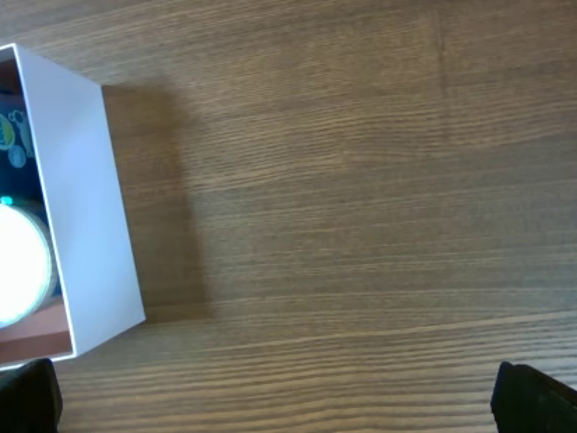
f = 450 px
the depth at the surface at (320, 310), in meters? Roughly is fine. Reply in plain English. Along the camera's viewing axis, the surface at (320, 310) is 0.34 m out.
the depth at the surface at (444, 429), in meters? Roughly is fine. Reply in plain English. Along the camera's viewing axis, the surface at (444, 429) is 0.33 m out.
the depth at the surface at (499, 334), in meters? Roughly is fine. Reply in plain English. Along the camera's viewing axis, the surface at (499, 334) is 0.32 m out.
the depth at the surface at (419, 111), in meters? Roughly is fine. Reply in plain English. Along the camera's viewing axis, the surface at (419, 111) is 0.32 m out.
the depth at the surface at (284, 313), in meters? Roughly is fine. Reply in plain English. Along the camera's viewing axis, the surface at (284, 313) is 0.34 m out.
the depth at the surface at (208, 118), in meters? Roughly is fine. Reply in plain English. Along the camera's viewing axis, the surface at (208, 118) is 0.35 m out.
